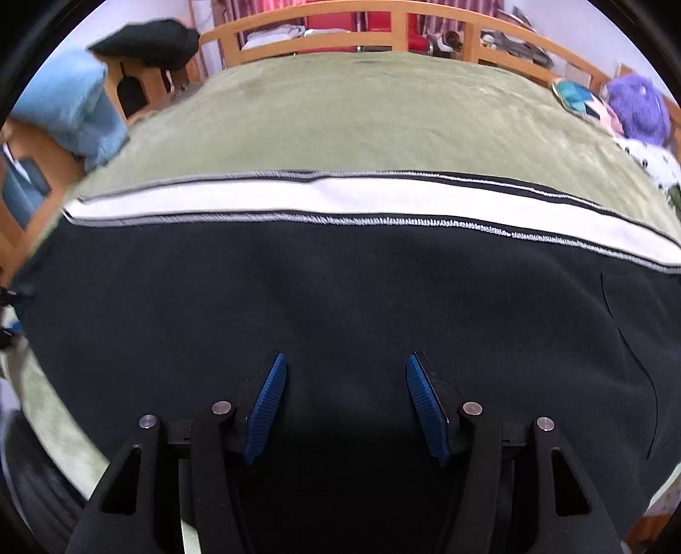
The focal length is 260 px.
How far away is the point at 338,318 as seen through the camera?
13.1cm

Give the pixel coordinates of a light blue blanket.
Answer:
(72, 114)

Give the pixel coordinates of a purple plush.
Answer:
[639, 106]

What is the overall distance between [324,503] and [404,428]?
0.052m

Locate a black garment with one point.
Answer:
(149, 43)

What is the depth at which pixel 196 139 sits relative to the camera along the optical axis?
333mm

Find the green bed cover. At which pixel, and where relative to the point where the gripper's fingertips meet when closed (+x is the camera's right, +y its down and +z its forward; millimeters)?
(362, 106), offset (24, -317, 200)

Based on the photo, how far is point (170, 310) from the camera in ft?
0.459

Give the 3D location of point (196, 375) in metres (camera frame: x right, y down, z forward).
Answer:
(-0.082, 0.047, 0.122)

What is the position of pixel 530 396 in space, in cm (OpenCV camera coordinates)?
(9.6, 5.5, 10.4)

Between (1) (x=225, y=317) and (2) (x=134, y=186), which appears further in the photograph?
(2) (x=134, y=186)

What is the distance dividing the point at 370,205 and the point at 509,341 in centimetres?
11.8

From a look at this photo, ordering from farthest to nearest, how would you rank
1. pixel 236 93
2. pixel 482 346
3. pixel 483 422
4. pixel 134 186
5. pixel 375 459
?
pixel 236 93 > pixel 134 186 > pixel 482 346 > pixel 375 459 > pixel 483 422

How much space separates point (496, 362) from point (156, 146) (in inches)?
24.27

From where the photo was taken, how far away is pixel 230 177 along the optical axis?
0.193m

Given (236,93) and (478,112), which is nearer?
(478,112)

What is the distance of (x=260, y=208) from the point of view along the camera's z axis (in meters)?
0.171

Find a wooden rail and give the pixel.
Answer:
(319, 25)

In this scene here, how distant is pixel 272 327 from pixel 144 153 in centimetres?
53.1

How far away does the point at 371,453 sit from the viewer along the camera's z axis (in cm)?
10.2

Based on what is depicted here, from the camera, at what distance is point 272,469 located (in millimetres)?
99

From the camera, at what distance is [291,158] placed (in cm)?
24.8
